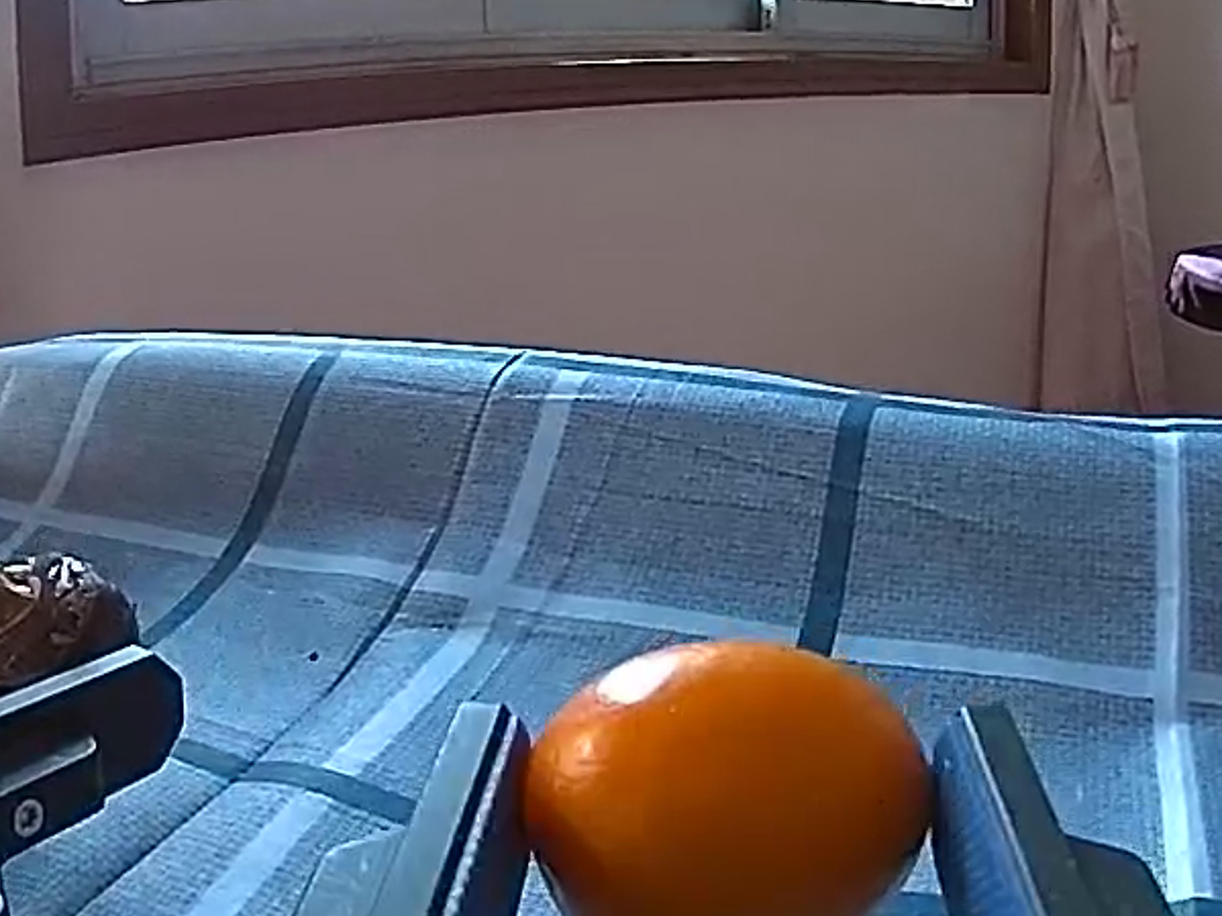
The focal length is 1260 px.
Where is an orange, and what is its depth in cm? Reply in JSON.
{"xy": [725, 800], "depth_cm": 10.5}
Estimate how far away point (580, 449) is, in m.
0.43
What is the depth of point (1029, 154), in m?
2.33
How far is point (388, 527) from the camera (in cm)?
42.1
